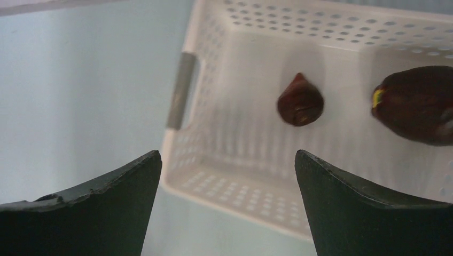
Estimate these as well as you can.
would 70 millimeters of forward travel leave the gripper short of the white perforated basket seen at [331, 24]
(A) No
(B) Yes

B

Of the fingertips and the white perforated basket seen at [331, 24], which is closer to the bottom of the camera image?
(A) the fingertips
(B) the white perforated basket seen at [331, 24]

A

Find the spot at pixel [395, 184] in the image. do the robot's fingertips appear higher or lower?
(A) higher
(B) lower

A

